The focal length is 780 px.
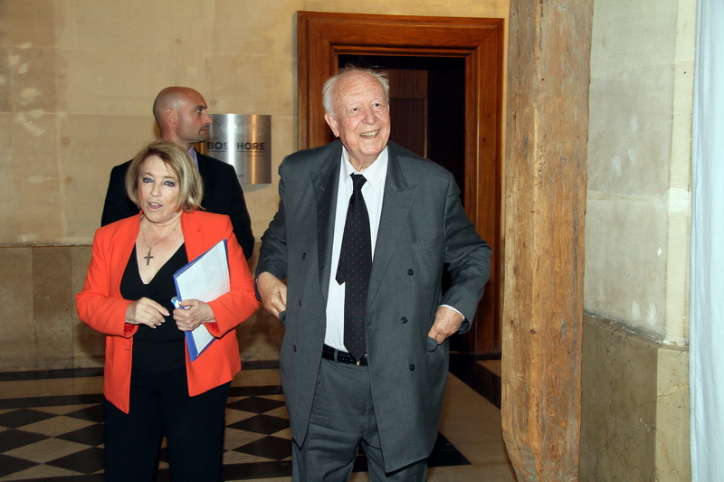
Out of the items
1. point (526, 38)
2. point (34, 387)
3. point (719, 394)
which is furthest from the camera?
point (34, 387)

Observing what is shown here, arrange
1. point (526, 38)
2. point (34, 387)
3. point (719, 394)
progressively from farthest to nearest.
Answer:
point (34, 387)
point (526, 38)
point (719, 394)

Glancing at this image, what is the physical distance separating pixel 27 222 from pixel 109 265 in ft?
12.7

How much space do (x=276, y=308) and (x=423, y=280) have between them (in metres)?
0.53

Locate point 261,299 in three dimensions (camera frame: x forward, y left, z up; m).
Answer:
(2.79, 0.36, -0.21)

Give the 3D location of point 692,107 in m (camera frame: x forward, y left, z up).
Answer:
(2.56, -1.09, 0.44)

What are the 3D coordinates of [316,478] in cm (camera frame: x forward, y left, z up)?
(262, 15, -80)

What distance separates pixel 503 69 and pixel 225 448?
405cm

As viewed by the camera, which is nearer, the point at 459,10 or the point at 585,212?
the point at 585,212

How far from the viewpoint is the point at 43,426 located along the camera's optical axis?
502cm

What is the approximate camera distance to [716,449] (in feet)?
7.87

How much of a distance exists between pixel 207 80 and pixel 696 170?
475 cm

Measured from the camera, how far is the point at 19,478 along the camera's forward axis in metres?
4.13

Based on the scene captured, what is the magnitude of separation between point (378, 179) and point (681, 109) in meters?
1.03

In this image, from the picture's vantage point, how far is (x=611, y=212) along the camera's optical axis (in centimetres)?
301

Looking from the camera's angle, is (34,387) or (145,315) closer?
(145,315)

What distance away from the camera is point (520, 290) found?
2.89 meters

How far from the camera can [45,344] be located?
636 centimetres

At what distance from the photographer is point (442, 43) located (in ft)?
21.8

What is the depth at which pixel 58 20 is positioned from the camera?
624 centimetres

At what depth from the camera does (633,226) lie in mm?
2857

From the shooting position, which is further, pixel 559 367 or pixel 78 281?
pixel 78 281

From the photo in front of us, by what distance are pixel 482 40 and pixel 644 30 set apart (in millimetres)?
4077
